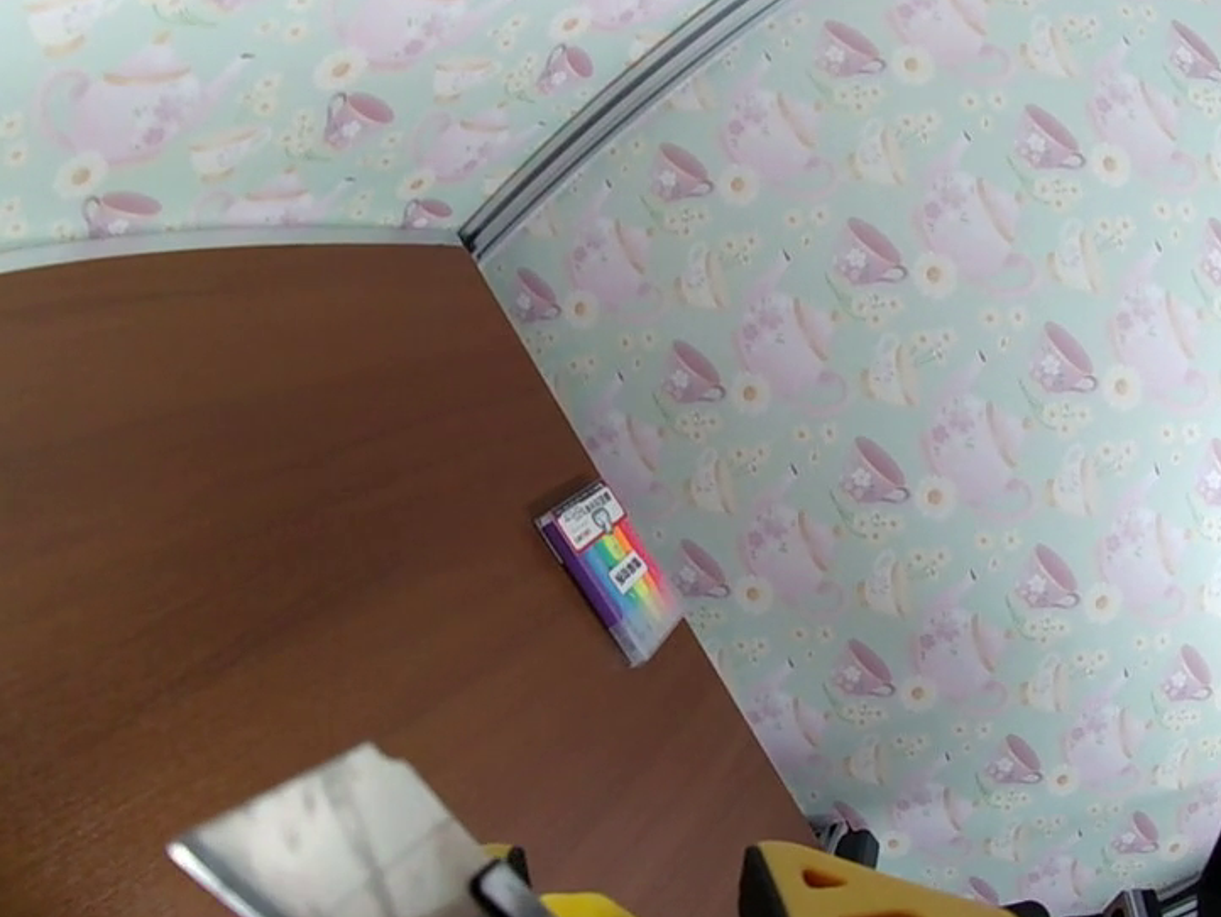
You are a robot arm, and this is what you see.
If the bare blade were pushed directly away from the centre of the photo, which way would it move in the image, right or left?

left

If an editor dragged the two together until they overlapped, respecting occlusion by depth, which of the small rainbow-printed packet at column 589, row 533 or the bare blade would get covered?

the small rainbow-printed packet

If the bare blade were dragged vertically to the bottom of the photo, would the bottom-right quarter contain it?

no

